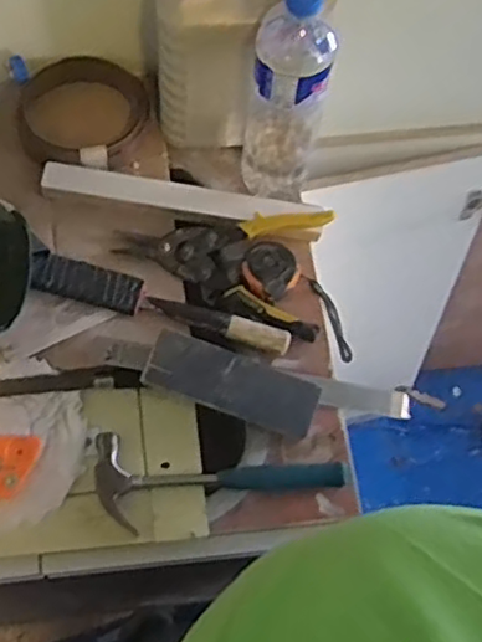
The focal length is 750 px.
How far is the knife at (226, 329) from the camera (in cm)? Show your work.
Edge pixels: (143, 300), (290, 346)
Physical size parallel to the image plane ~ 16.4 cm
Size in the image = sqrt((290 - 143)**2 + (346 - 300)**2) = 154 px
Depth = focal length * physical size / size in the image = 750 * 16.4 / 154 = 79.9 cm
